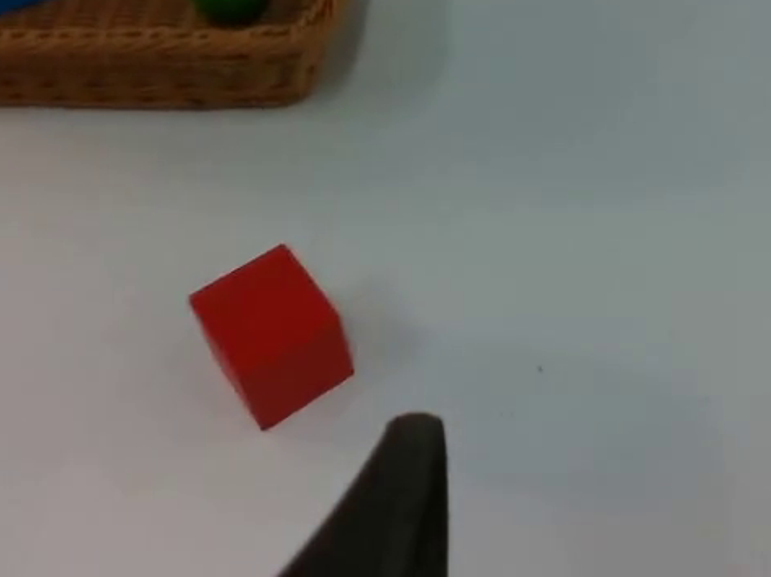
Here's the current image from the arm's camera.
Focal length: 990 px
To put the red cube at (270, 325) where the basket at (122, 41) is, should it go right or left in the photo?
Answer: left
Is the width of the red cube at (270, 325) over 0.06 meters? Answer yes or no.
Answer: no
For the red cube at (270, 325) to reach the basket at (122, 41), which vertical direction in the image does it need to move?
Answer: up
